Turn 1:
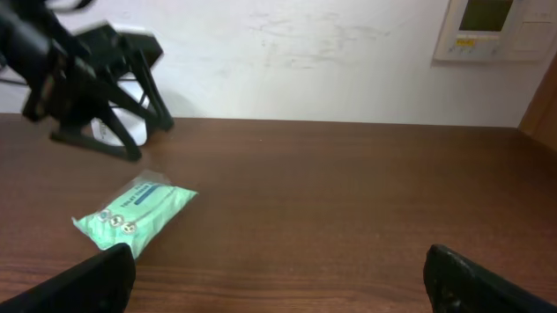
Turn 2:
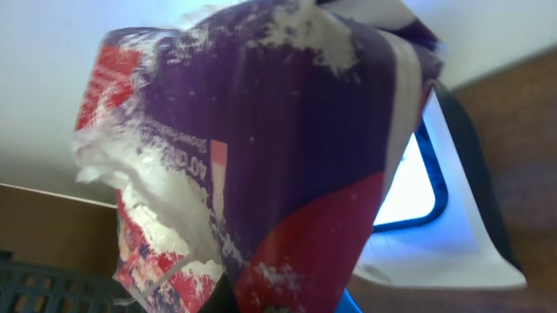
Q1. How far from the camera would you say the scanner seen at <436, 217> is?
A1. Approximately 136 mm

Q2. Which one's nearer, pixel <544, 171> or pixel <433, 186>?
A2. Pixel <433, 186>

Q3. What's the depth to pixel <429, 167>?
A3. Approximately 142 mm

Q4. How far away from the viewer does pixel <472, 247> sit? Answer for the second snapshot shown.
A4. Approximately 131 mm

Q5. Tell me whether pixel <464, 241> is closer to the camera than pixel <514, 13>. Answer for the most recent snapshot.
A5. Yes

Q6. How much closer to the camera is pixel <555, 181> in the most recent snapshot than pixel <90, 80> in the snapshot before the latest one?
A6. 58 mm

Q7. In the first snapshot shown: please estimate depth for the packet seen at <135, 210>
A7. Approximately 299 mm

